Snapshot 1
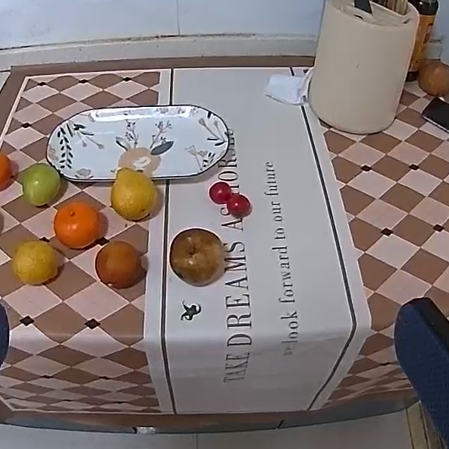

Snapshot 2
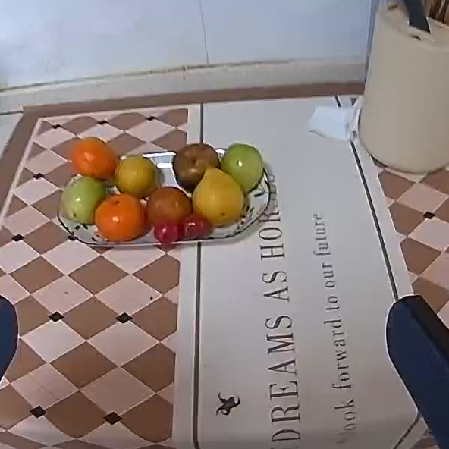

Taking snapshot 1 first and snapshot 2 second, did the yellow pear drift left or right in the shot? right
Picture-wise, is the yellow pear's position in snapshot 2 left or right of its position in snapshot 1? right
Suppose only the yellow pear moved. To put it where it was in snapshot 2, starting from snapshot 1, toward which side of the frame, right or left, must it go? right
